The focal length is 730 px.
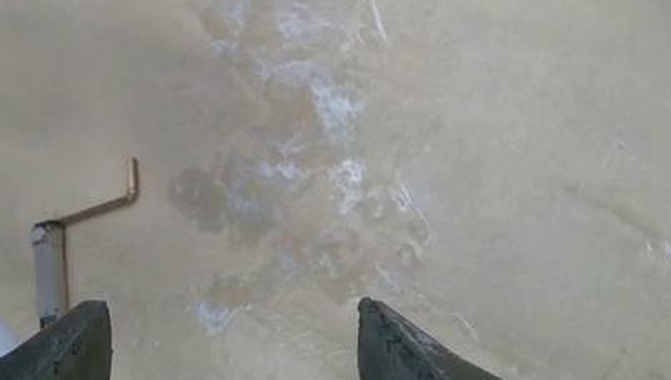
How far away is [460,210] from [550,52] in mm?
61

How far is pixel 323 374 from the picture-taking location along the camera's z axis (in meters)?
0.277

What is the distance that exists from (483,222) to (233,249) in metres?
0.106

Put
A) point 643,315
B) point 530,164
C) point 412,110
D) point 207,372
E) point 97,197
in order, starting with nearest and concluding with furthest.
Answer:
point 643,315 < point 530,164 < point 412,110 < point 207,372 < point 97,197

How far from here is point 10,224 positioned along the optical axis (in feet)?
1.249

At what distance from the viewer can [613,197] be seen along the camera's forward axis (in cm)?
23.9

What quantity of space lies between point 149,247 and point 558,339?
0.594 ft

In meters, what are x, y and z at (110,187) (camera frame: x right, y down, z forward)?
(-0.111, -0.001, 0.346)

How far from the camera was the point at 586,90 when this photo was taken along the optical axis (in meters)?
0.248

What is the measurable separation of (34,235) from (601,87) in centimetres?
26.7

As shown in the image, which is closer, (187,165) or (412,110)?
(412,110)

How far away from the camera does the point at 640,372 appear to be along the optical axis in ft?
0.748

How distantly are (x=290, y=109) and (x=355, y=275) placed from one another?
0.075 m

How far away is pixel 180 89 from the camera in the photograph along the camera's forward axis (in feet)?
1.095

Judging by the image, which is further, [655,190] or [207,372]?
[207,372]

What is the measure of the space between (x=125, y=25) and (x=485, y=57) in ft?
0.616

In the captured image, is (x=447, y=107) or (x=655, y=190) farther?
(x=447, y=107)

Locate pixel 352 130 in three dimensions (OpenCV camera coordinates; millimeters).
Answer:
(5, -23, 287)

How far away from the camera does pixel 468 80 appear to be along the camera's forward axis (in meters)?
0.267

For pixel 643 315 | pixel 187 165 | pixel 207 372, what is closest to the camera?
pixel 643 315

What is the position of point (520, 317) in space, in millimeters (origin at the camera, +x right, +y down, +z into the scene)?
(59, 42, 247)

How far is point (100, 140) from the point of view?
0.355 meters

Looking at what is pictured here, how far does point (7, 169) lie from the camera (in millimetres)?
389
